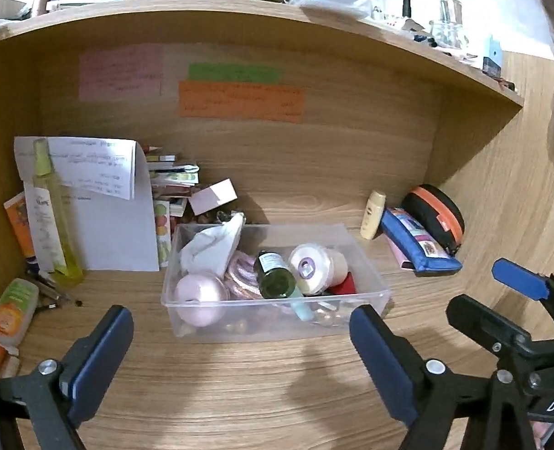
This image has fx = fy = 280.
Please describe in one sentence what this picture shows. The picture shows a wooden shelf unit holding a transparent container of assorted small items, with papers, bottles and packets around it and black gripper parts in the foreground.
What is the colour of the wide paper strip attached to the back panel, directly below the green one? The paper strip is orange.
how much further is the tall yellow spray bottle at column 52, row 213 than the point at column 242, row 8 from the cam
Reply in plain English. Roughly 8.9cm.
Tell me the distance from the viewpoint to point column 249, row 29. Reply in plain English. It's roughly 25.9cm from the lens.
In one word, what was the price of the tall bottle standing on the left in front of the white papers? Indeterminable.
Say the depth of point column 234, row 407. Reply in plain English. It's about 23.4cm away.
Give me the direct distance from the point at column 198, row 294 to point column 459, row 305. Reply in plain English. Straight line: 24.2cm.
